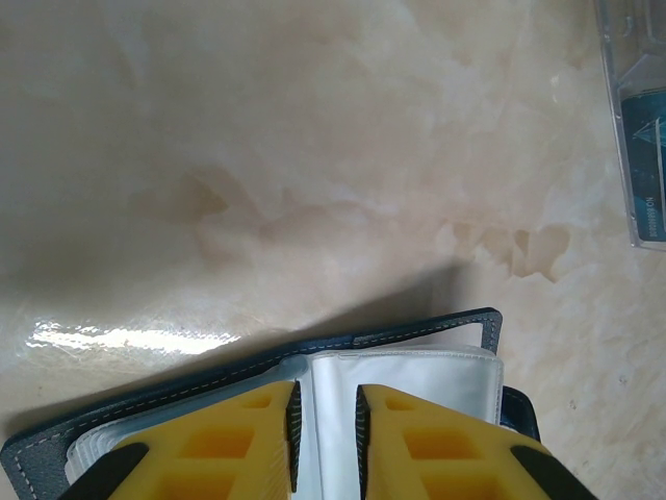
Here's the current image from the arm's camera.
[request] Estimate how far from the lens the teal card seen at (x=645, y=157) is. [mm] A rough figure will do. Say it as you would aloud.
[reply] One hundred eighty-one millimetres
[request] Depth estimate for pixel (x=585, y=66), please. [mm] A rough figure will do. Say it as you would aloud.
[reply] One hundred fifty-six millimetres
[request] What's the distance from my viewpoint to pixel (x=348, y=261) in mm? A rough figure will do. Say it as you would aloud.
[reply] One hundred thirty-six millimetres
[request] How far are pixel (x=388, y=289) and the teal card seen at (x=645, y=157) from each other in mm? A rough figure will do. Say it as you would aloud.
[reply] One hundred thirty-seven millimetres
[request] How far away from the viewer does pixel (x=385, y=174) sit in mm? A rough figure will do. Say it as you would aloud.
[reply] One hundred thirty-one millimetres
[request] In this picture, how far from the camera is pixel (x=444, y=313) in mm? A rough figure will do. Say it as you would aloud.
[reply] One hundred sixty-seven millimetres
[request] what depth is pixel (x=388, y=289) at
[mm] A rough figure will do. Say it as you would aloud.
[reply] One hundred forty-nine millimetres
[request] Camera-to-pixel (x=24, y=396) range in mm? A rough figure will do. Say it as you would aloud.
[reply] One hundred four millimetres
